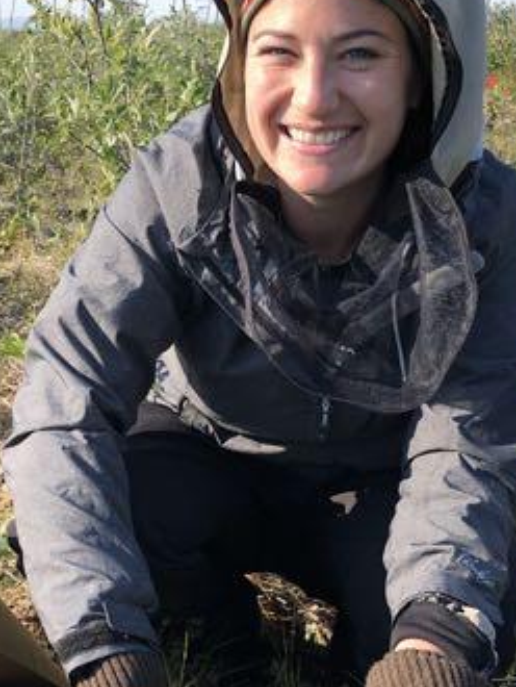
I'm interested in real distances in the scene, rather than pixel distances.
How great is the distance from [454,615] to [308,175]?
69 centimetres

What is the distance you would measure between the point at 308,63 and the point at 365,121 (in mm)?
125

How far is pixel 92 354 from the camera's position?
63.2 inches

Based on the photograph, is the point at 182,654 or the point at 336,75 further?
the point at 182,654

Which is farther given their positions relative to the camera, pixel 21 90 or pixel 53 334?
pixel 21 90

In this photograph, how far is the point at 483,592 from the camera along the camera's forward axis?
153cm

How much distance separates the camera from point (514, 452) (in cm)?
170

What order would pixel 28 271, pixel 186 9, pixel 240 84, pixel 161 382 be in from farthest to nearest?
pixel 186 9, pixel 28 271, pixel 161 382, pixel 240 84

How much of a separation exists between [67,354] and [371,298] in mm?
509

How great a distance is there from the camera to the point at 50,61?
5.36m

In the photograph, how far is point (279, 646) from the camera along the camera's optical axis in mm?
2187

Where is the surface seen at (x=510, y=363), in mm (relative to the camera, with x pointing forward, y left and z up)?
(1754, -427, -35)

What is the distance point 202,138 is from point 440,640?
878 mm

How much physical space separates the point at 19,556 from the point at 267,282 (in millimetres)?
712

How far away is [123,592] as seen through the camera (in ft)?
4.69

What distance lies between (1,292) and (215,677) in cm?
220

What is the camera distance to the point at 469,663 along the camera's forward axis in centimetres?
144

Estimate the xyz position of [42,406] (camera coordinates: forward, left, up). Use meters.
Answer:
(1.57, 0.34, -0.10)

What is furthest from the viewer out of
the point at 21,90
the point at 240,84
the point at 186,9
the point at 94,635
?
the point at 186,9

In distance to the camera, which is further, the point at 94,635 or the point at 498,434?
the point at 498,434

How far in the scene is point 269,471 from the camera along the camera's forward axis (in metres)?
2.02

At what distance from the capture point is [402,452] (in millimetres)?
1924

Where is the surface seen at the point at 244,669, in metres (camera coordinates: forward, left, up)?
(1.99, 0.03, -0.65)
